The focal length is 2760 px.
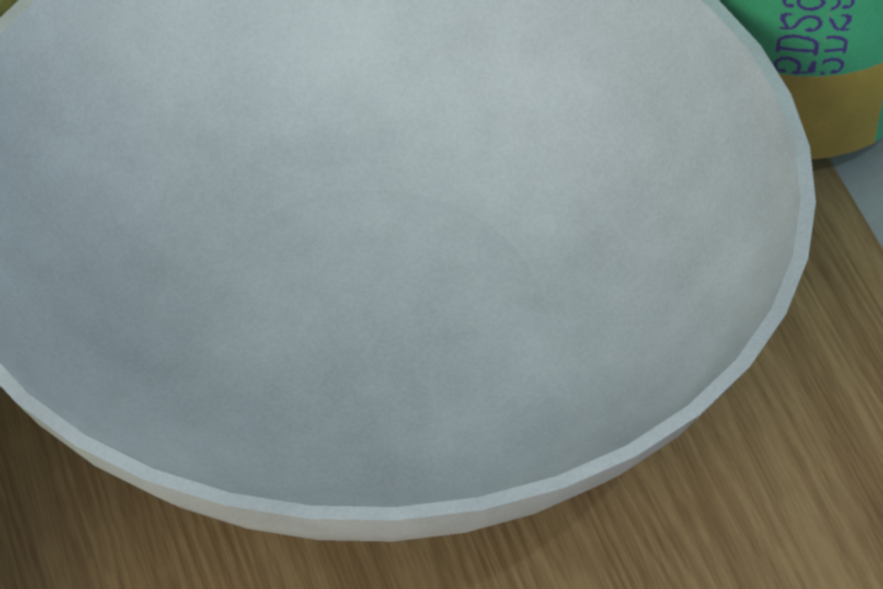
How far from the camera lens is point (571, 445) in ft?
1.821

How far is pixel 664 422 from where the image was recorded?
20.13 inches

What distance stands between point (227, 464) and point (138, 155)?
84 millimetres

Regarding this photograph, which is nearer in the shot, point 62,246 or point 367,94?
point 62,246

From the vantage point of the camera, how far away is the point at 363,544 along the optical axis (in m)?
0.553

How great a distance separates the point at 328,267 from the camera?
59.8 centimetres

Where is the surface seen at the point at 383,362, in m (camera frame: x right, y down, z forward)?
(-0.012, 0.014, 0.580)

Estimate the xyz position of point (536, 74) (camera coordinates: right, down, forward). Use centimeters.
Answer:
(2.1, -4.9, 61.6)

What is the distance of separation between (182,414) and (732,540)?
11.5cm

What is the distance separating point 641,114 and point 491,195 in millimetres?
38

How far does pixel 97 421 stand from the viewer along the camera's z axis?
0.547m

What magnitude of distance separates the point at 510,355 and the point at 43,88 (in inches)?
4.53

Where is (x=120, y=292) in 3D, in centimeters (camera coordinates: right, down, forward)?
(-6.8, 0.0, 58.6)

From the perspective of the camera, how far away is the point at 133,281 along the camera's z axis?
591 millimetres

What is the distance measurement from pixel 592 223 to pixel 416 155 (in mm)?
45

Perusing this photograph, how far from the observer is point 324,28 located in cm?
62.1

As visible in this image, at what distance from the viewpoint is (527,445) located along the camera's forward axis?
56.3cm

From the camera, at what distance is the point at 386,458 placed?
0.562 metres

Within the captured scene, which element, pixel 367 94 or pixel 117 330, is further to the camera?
pixel 367 94

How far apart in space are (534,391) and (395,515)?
0.086 meters
